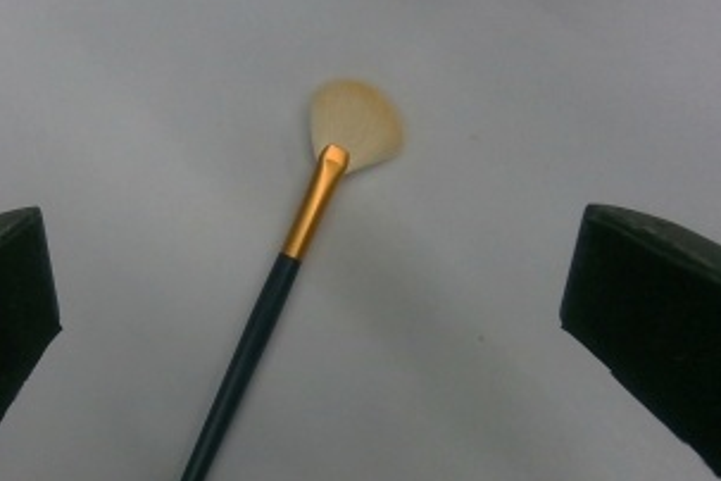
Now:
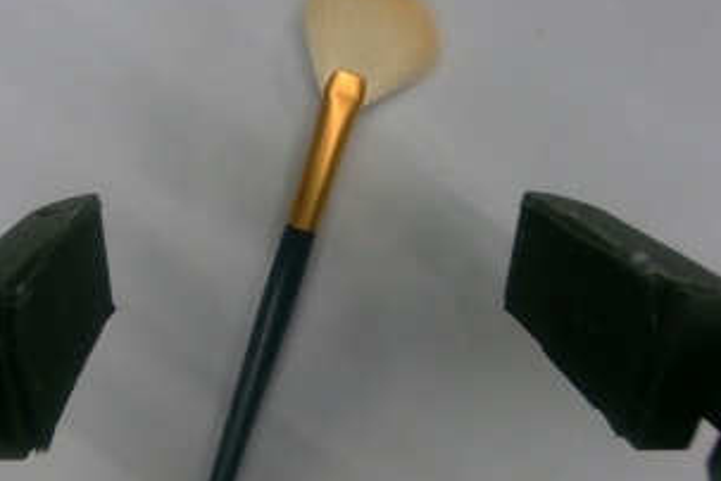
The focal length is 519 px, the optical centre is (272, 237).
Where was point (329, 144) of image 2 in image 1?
[318, 195]
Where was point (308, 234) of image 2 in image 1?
[295, 263]
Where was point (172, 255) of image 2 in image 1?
[184, 271]
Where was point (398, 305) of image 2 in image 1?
[361, 331]
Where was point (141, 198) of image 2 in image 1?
[167, 223]
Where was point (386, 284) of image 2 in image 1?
[353, 312]
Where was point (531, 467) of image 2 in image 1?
out of view
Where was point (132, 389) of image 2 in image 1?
[129, 385]
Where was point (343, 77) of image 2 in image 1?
[333, 149]
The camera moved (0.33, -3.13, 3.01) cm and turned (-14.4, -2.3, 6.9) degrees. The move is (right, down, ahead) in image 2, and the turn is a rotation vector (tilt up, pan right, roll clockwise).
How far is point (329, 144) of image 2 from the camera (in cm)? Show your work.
Match in image 1: (318, 195)
Lens distortion: small
With the camera's turn undone = (318, 195) rotated by (14.4, 2.3, -6.9) degrees = (328, 51)
Parallax in y = 51 - 144 = -93 px
Pixels from centre = 51 - 237 = -186 px
Depth = (focal length * move down - pixels from centre * move ahead) / parallax = (519 * (-3.13) - (-186) * 3.01) / (-93) = (-1624.47 - (-559.86)) / (-93) = -1064.61 / (-93) = 11.4 cm
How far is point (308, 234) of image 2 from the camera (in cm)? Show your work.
Match in image 1: (295, 263)
Lens distortion: small
With the camera's turn undone = (295, 263) rotated by (14.4, 2.3, -6.9) degrees = (312, 127)
Parallax in y = 127 - 234 = -107 px
Pixels from centre = 127 - 237 = -110 px
Depth = (focal length * move down - pixels from centre * move ahead) / parallax = (519 * (-3.13) - (-110) * 3.01) / (-107) = (-1624.47 - (-331.1)) / (-107) = -1293.37 / (-107) = 12.1 cm
